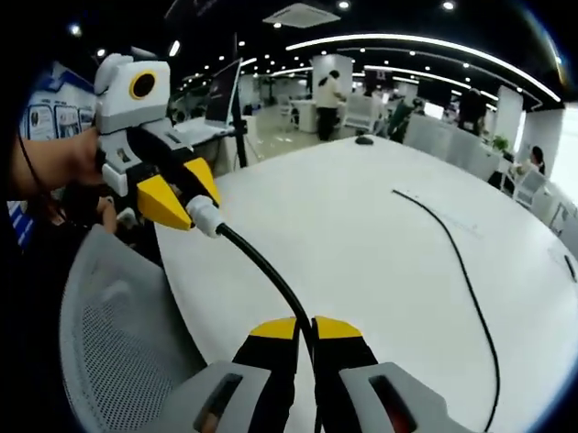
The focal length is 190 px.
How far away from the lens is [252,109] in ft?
16.650

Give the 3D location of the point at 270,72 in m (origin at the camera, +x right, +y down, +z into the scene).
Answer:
(-0.666, -4.646, 5.014)

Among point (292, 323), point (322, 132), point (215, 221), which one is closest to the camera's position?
point (292, 323)

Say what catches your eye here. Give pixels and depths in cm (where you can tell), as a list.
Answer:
- cable [262,265]
- gland [205,217]: 11.4 cm

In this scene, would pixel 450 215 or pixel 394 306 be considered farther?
pixel 450 215

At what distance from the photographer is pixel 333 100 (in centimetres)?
310.0

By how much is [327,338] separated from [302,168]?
598mm

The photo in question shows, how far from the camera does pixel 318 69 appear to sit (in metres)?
4.649

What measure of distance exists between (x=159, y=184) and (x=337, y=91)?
12.503 feet

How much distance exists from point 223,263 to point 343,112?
3.791m

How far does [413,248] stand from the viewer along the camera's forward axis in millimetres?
319

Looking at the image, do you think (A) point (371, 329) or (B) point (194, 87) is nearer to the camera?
(A) point (371, 329)

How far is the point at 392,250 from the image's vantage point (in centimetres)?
31.9

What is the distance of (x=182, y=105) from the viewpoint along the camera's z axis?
416.8cm

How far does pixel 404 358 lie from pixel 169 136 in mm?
367

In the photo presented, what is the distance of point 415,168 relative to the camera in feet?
2.118

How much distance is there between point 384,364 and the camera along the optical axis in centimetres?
4.6

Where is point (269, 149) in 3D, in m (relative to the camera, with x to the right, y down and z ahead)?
(-0.361, -1.199, 3.356)
